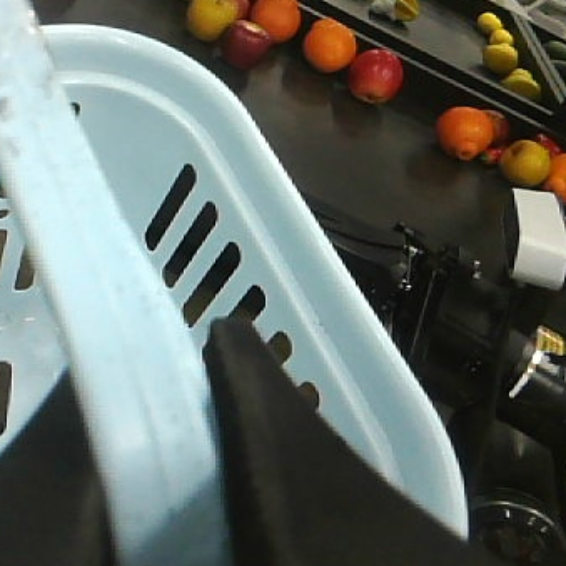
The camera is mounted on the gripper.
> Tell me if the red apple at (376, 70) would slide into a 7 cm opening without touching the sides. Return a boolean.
false
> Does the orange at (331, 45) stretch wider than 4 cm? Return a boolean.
true
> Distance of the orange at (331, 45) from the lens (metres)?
Maybe 1.431 m.
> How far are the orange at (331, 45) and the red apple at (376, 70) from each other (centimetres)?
Looks like 8.9 cm.
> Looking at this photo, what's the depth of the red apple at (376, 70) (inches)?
The red apple at (376, 70) sits about 55.5 in away.
